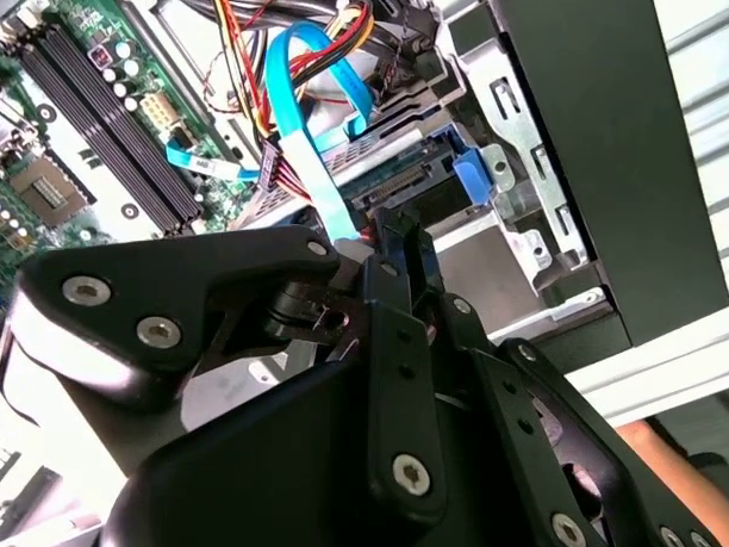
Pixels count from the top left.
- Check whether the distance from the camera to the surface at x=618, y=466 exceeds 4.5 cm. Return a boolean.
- true
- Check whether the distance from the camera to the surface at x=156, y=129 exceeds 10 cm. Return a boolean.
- true
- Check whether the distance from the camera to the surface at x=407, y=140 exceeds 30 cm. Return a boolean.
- false
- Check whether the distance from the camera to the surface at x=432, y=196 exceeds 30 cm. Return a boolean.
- false
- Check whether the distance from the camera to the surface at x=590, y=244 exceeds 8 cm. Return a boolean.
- true
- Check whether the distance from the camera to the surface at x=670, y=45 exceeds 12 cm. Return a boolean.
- true
